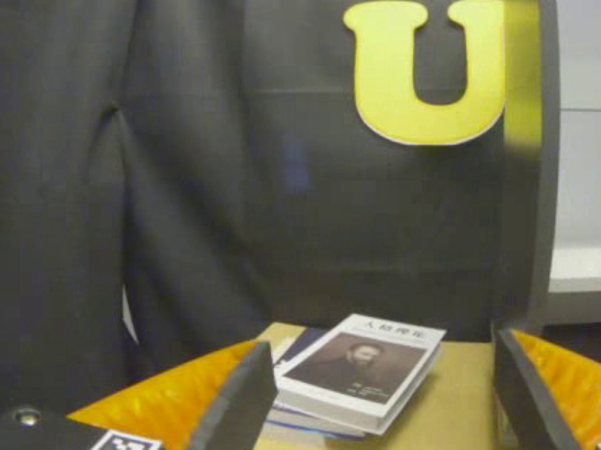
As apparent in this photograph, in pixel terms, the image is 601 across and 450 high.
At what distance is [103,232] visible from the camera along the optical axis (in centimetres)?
100.7

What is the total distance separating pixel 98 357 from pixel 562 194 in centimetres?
105.3

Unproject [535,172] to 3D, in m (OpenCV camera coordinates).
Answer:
(0.198, -0.044, 0.349)

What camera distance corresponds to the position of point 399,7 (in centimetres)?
82.5

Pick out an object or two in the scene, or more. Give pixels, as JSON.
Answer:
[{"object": "cabinet", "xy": [524, 37]}]

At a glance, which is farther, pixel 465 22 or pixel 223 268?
pixel 223 268

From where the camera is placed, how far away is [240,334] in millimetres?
1166

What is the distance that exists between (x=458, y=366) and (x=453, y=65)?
0.679 m

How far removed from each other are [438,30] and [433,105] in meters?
0.179

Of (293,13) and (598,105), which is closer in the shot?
(598,105)

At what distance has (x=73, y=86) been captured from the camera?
87.7cm

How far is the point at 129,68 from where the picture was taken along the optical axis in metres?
1.004

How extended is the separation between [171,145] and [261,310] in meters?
0.500

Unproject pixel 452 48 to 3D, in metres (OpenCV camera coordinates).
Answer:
(0.300, -0.397, 0.812)

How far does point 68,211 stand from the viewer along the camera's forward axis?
0.914 metres

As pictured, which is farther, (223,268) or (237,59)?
(223,268)

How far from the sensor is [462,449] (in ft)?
1.885

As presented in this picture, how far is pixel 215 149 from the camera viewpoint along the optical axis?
3.326 feet
